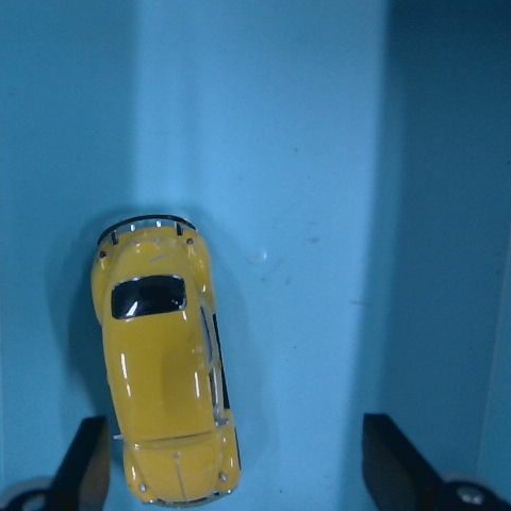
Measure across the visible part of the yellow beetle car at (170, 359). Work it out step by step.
Actual size ≈ 4.2 cm
Opposite edges: (106, 369), (220, 352)
Apparent size = √((220 − 106)² + (369 − 352)²) = 115 px
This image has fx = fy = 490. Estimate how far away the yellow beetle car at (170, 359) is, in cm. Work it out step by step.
Depth = focal length × actual size / apparent size = 490 × 4.2 / 115 = 17.9 cm
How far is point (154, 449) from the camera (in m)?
0.181
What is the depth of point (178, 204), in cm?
20.5
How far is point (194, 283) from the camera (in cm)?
18.2
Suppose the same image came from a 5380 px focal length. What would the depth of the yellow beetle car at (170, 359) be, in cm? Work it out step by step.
Depth = focal length × actual size / apparent size = 5380 × 4.2 / 115 = 196.5 cm
